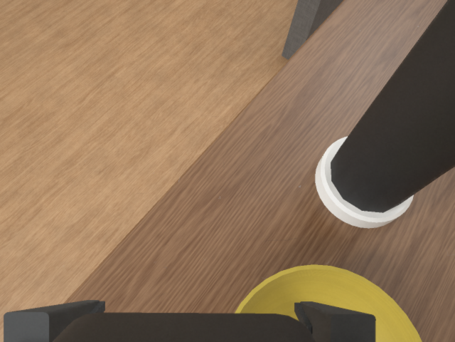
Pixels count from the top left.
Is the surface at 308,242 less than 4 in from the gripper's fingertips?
No.
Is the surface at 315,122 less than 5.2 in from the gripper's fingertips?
No.
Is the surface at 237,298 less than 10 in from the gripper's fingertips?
Yes.
